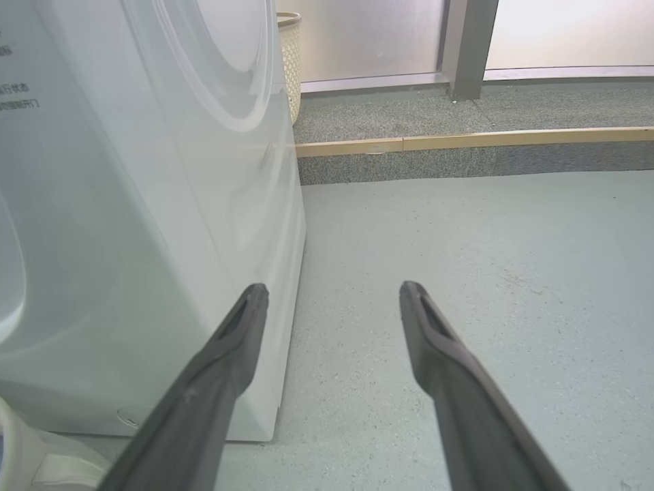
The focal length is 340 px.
Prompt: how far away is pixel (13, 301) from the camera in this shot
Give it in inches. Answer in a sentence.
Response: Its depth is about 9.8 inches.

Prompt: Depth to pixel (555, 276), please. Give it in inches. Tell me briefly.
Response: Roughly 24.6 inches.

Prompt: Give the depth of pixel (475, 215) relative to the camera. Give it in inches. Answer in a sentence.
Response: I'd say 30.9 inches.

Prompt: I'd like to know the distance between pixel (503, 56) and pixel (475, 215). Give it in inches. Tell me briefly.
Response: Around 23.0 inches, point to point.

Prompt: Please report the distance between the lens and pixel (66, 442). Give it in inches. Answer in a sentence.
Response: It's roughly 14.1 inches from the lens.

